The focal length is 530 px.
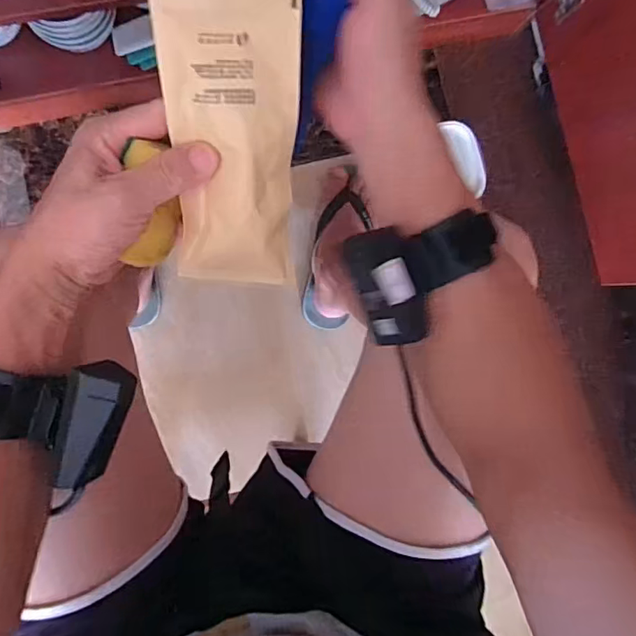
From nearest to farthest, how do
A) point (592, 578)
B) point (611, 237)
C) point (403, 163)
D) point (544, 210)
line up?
point (592, 578) < point (403, 163) < point (611, 237) < point (544, 210)

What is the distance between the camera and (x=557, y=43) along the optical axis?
789mm

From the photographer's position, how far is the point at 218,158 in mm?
302

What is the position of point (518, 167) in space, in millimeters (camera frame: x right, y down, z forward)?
(362, -275, 954)

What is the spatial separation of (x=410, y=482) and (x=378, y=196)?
253 millimetres

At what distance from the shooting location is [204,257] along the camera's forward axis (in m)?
0.33

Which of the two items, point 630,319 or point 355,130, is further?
point 630,319

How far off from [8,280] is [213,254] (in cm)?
11.6

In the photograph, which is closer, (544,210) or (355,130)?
(355,130)

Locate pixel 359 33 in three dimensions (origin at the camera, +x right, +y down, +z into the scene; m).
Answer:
(0.024, -0.163, 0.293)

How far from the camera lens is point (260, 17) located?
0.27 meters

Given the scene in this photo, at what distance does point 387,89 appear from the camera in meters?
0.30

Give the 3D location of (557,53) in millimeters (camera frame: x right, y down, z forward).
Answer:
(366, -406, 796)

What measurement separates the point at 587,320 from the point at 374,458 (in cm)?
65.1

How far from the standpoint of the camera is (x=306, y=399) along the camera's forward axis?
2.909 feet

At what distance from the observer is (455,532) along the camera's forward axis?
0.43 meters

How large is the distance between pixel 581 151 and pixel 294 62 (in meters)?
0.70

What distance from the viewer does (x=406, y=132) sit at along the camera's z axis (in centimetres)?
30.8

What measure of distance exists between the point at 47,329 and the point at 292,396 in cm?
60.9

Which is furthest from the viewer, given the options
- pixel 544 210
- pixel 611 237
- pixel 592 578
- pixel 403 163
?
pixel 544 210

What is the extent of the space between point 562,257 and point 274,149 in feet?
2.60

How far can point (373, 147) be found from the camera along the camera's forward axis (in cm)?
31.5

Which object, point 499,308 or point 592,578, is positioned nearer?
point 592,578
